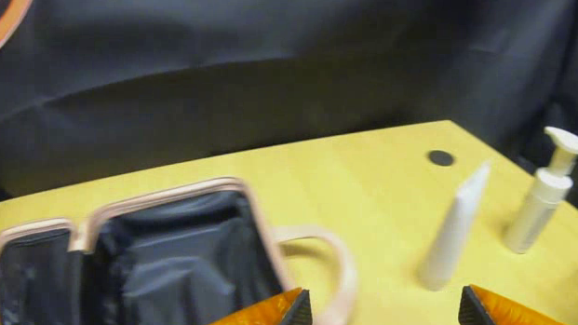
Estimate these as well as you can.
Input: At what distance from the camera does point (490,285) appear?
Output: 25.0 cm.
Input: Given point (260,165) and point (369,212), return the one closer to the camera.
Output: Point (369,212).
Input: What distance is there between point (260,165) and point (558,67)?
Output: 84.3 cm.
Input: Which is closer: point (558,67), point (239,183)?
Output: Point (239,183).
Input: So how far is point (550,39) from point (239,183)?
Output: 86.0 cm.
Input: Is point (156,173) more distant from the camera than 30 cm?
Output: Yes.
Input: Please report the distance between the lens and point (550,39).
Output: 49.8 cm.
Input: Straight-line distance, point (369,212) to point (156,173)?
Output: 36.9 cm.
